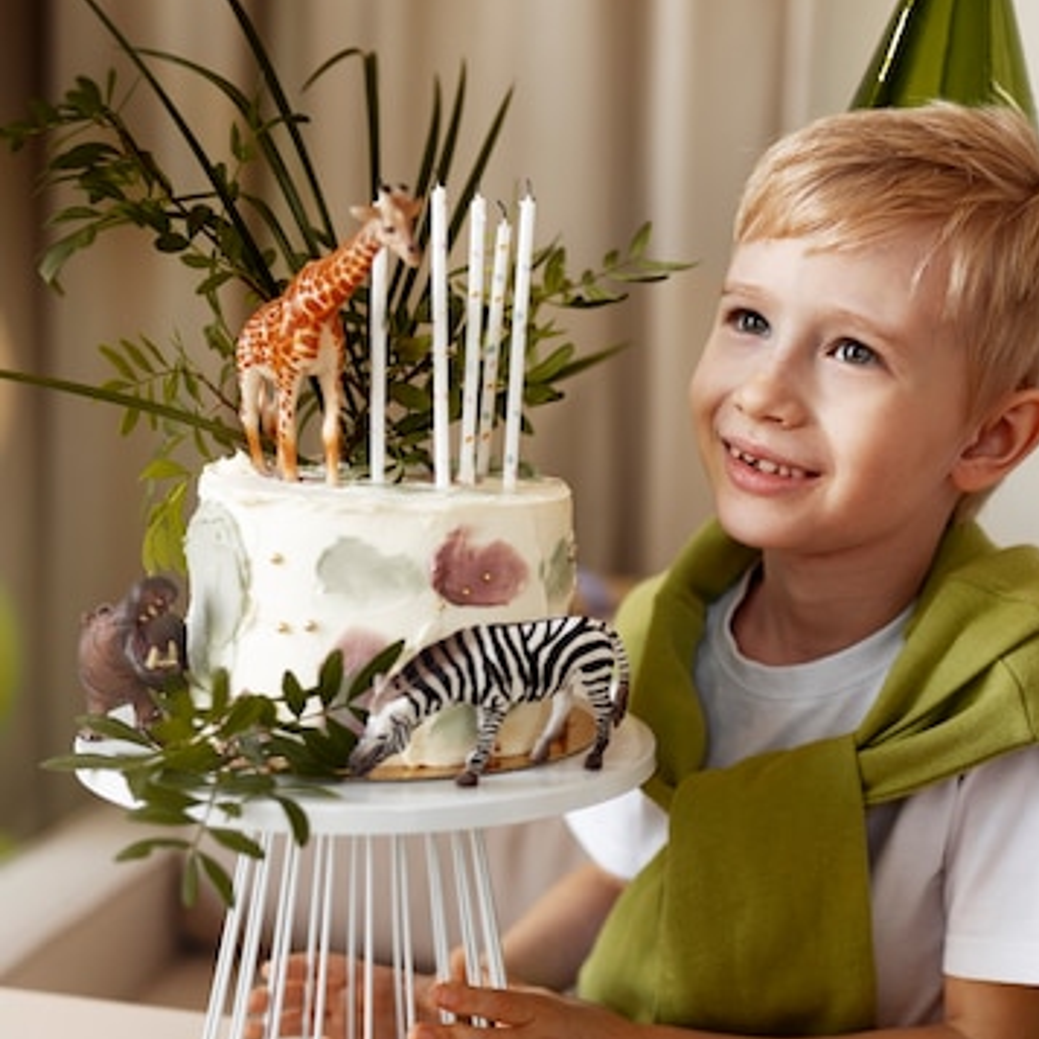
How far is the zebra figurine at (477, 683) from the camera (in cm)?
99.2
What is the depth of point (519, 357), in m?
1.020
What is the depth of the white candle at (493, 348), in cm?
103.0
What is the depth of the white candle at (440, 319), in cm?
100.2
